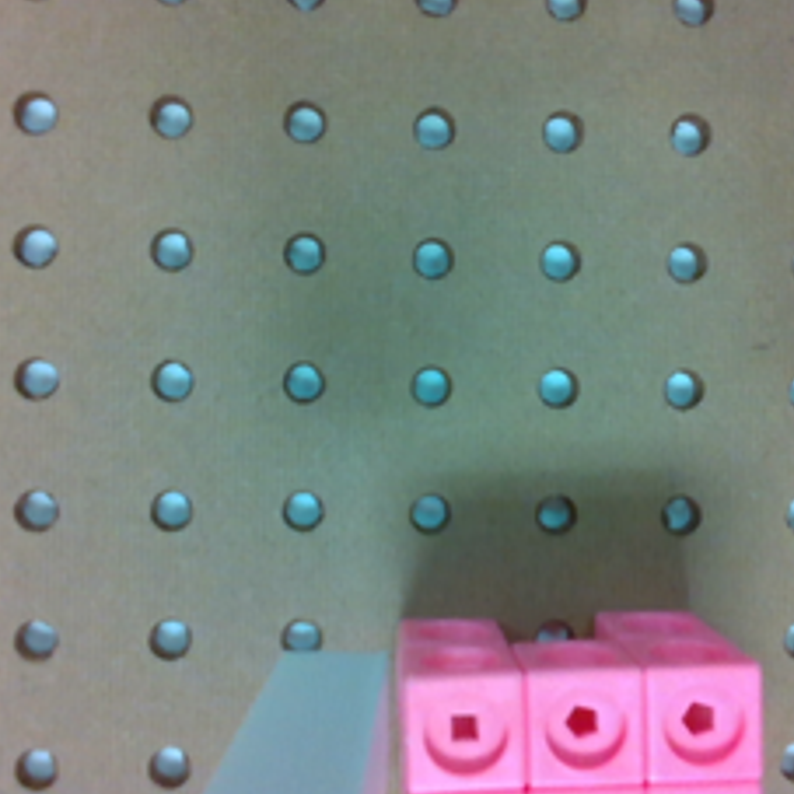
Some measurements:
> How wide should I open the fingers to get around the pink block at pixel (585, 739)? A rough figure will do.
2 cm
> If I'm looking through this camera, how far away is the pink block at pixel (585, 739)? A rough figure will do.
18 cm
